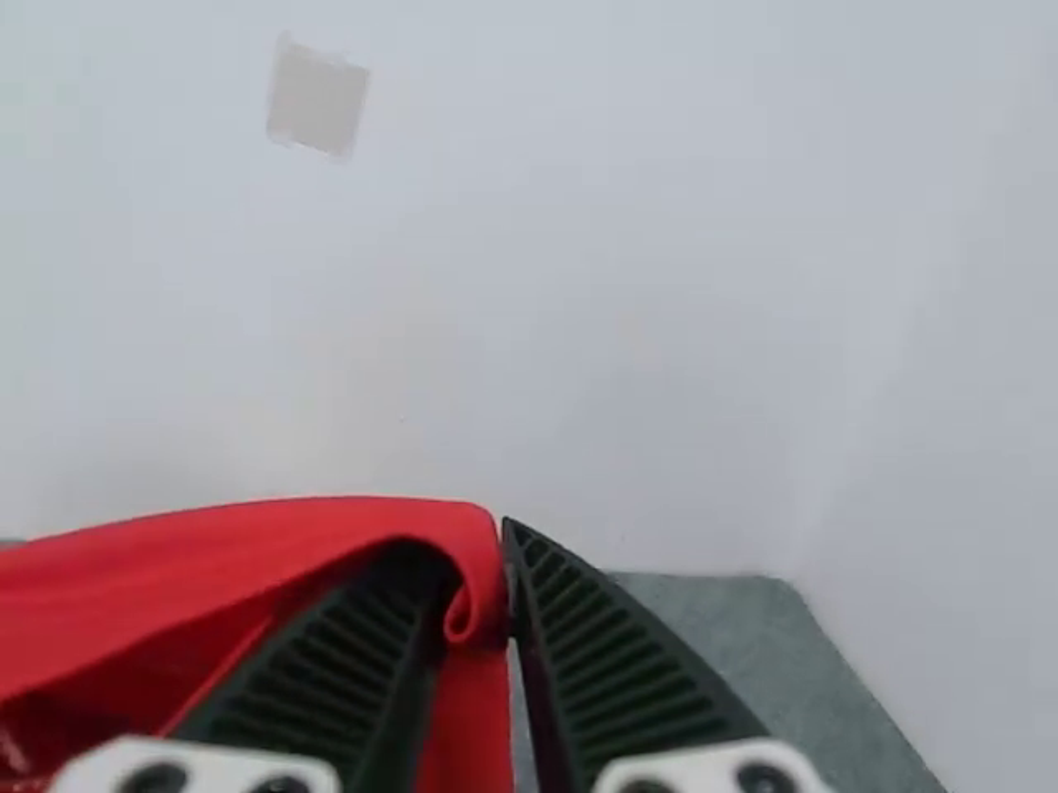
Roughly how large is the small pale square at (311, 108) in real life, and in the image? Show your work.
True size ≈ 6.0 cm
Edges: (302, 145), (326, 54)
Size in the image = √((326 - 302)² + (145 - 54)²) = 94 px
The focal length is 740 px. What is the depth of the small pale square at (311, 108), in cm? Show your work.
Depth = focal length · true size / size in the image = 740 · 6.0 / 94 = 47.2 cm
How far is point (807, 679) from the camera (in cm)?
61.2
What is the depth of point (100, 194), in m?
0.490
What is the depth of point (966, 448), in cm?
58.9
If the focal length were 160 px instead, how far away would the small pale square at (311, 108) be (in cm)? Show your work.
Depth = focal length · true size / size in the image = 160 · 6.0 / 94 = 10.2 cm
